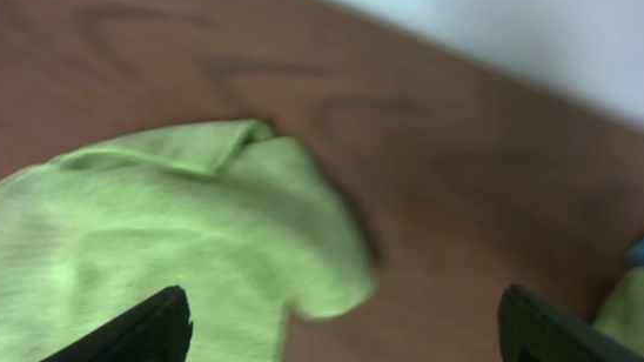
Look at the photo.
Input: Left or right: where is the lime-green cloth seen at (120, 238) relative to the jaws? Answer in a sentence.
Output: For alignment with the lime-green cloth seen at (120, 238), the direction of travel is left.
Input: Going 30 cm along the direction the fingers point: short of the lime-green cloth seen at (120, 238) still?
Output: No
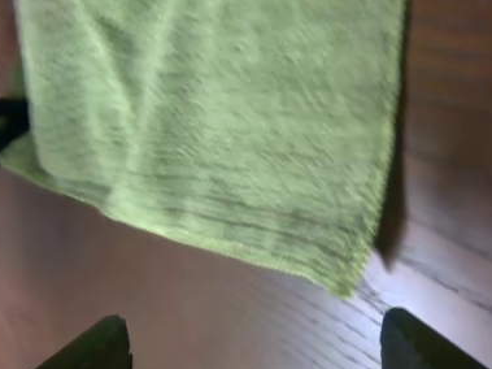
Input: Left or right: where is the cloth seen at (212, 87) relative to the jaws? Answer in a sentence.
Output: For alignment with the cloth seen at (212, 87), the direction of travel is left.
